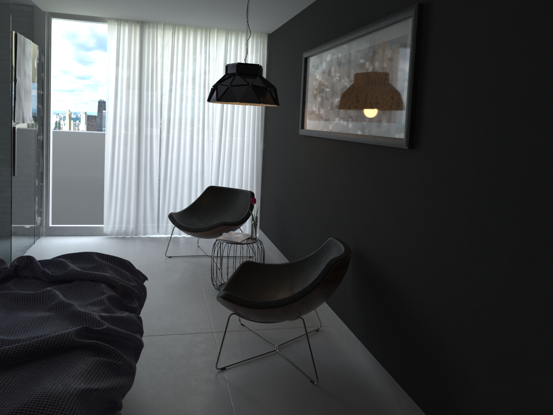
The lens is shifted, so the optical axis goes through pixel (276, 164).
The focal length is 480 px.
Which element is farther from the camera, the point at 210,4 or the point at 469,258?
the point at 210,4

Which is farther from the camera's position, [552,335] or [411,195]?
[411,195]

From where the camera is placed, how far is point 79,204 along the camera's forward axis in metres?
5.57

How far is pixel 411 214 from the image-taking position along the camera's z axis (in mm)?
2433

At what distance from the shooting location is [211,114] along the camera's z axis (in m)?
5.70

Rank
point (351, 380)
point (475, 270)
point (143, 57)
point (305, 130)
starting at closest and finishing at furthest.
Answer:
1. point (475, 270)
2. point (351, 380)
3. point (305, 130)
4. point (143, 57)

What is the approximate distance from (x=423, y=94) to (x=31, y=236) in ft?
14.2

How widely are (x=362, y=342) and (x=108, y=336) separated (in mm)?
1602

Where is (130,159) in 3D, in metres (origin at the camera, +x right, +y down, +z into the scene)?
(-1.69, -0.06, 5.53)

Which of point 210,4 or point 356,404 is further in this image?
point 210,4

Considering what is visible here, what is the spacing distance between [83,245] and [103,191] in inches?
28.9

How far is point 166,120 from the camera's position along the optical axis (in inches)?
221

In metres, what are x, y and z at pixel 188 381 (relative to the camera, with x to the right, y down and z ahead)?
(-0.48, 1.18, 2.61)

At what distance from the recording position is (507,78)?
1.79m

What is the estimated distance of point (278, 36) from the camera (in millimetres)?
5307

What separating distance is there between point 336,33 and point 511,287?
2347 millimetres

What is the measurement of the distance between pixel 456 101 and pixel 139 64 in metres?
4.16

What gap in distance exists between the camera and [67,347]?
6.01ft

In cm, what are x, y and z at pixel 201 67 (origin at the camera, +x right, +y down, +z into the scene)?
(-88, -115, 563)

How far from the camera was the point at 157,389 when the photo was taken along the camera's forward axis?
2513mm

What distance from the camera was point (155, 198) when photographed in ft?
18.6

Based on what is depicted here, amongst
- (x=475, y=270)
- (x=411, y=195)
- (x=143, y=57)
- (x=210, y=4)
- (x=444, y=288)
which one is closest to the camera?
(x=475, y=270)

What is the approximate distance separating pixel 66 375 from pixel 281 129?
365 centimetres
